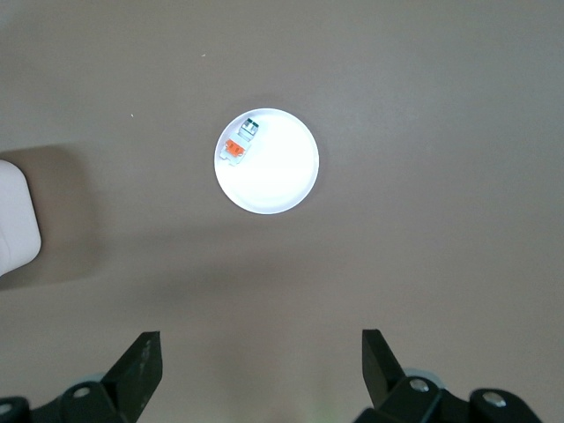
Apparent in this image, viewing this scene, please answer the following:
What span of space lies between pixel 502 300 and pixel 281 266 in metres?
0.424

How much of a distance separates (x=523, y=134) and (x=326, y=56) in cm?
37.4

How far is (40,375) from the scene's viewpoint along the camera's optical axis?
0.687 meters

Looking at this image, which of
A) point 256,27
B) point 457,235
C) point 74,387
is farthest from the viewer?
point 457,235

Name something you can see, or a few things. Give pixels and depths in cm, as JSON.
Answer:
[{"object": "pink plate", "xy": [278, 180], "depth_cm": 61.9}]

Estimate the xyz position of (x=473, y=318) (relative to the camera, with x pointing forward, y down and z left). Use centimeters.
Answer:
(64.7, 20.2, -36.3)

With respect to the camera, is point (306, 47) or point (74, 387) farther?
point (306, 47)

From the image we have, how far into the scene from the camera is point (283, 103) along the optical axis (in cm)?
60.2

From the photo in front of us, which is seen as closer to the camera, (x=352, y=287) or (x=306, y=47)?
(x=306, y=47)

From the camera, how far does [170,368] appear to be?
0.678m

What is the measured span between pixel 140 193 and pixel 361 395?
1.911 ft

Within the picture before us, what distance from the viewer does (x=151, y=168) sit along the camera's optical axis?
24.57 inches

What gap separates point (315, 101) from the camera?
1.970 ft

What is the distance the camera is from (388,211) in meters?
0.624

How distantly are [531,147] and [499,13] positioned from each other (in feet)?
0.774

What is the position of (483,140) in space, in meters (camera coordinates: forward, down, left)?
(0.602, -0.129, -0.354)

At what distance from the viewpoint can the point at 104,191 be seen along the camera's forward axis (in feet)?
2.074

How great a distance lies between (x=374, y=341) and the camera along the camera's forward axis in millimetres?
144
